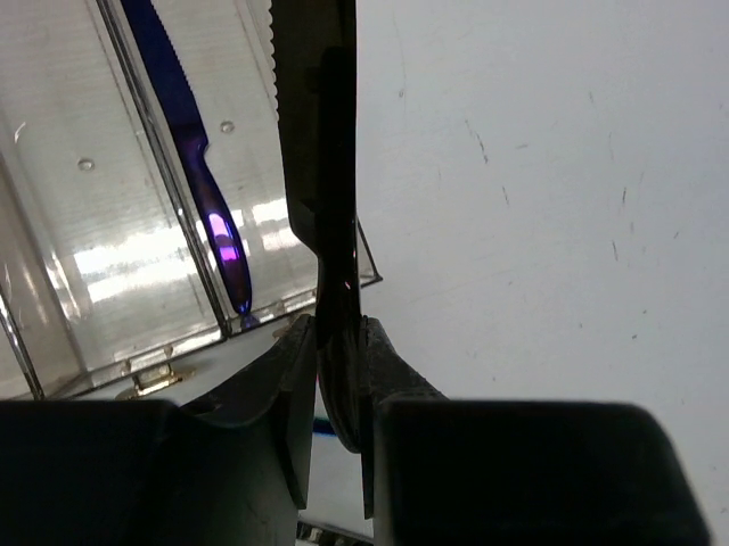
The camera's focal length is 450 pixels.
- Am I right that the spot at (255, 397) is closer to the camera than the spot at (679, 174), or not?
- yes
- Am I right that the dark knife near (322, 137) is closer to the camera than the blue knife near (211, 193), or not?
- yes
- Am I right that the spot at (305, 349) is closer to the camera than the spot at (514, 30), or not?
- yes
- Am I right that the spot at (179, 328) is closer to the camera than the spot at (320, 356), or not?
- no
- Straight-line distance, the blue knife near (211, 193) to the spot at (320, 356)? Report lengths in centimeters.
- 14.9 cm
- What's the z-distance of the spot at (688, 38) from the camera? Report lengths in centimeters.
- 36.4 cm
